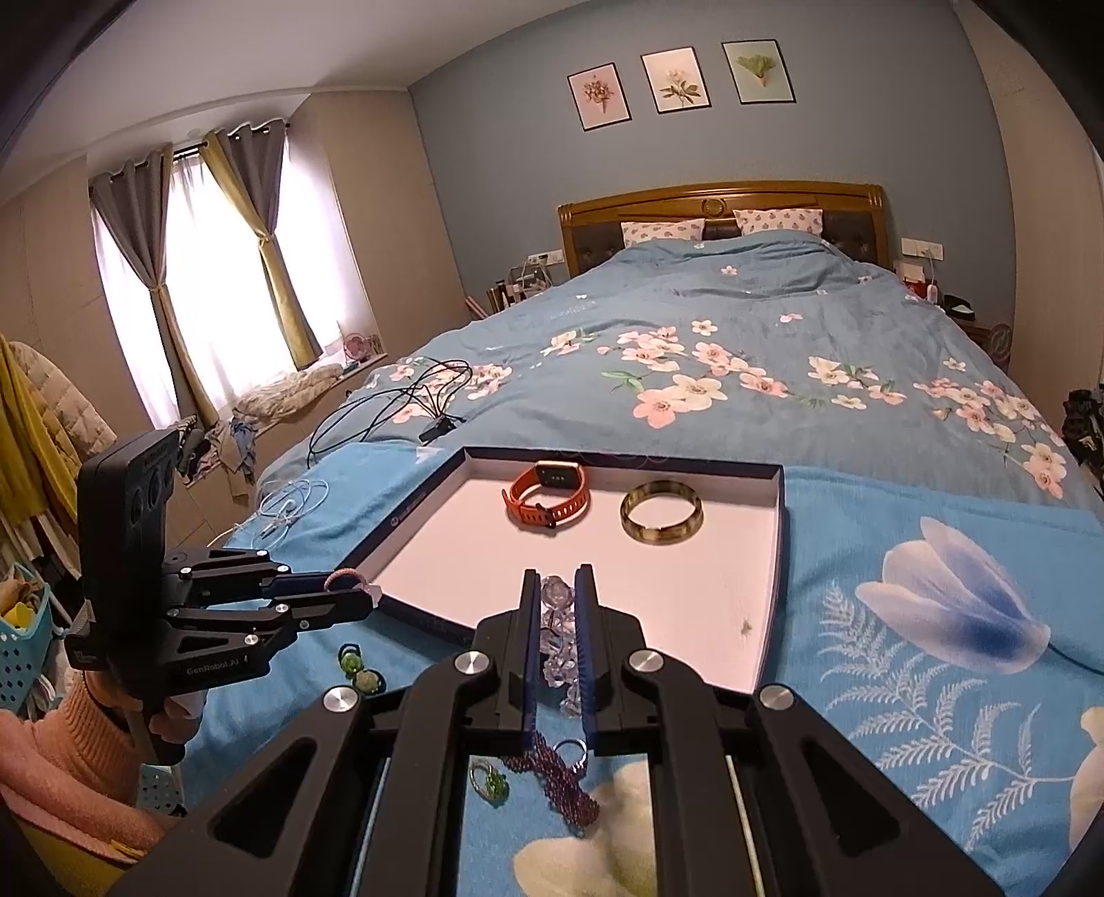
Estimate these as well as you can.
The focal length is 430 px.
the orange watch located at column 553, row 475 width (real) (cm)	7
